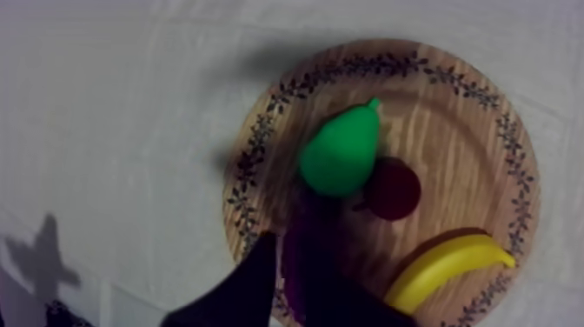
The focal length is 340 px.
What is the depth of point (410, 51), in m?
0.284
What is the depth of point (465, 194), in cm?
29.0
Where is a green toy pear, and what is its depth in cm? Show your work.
Location: (337, 155)
Edge pixels: (313, 189), (377, 114)
Size in pixels = √((377 − 313)² + (189 − 114)²) = 99 px
Real size ≈ 8.1 cm
Depth = focal length × real size / size in pixels = 340 × 8.1 / 99 = 27.8 cm
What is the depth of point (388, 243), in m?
0.306
